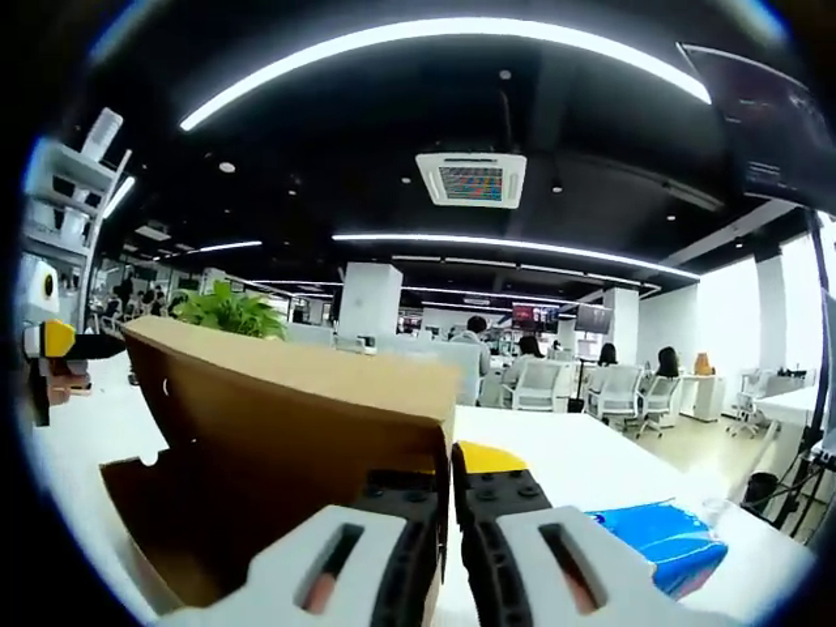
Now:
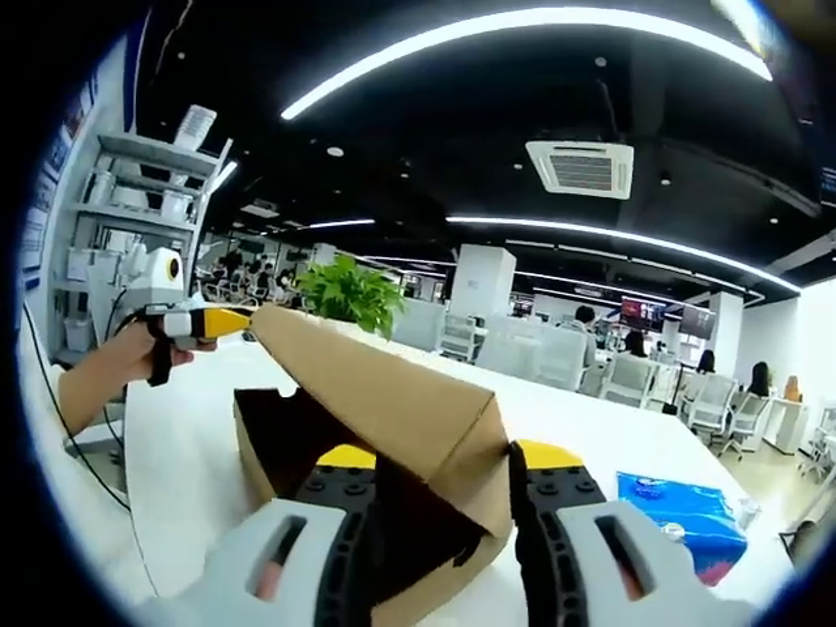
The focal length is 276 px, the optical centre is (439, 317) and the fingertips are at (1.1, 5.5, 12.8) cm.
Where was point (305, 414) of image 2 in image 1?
[187, 479]
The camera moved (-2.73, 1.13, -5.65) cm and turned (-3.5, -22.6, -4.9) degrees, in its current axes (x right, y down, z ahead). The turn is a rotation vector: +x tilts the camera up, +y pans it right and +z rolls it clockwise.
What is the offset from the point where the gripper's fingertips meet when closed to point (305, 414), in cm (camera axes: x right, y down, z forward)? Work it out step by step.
Match in image 1: (187, 479)
Lens distortion: too large to triangulate
Estimated depth ≈ 25.6 cm
Right of the camera ≈ -14.4 cm
Down from the camera ≈ 10.4 cm
From the fingertips = (right, down, depth) - fingertips = (-14.4, 10.4, 25.6) - (1.1, 5.5, 12.8) = (-15.5, 4.9, 12.8) cm
Would the fingertips close on that exact spot? no
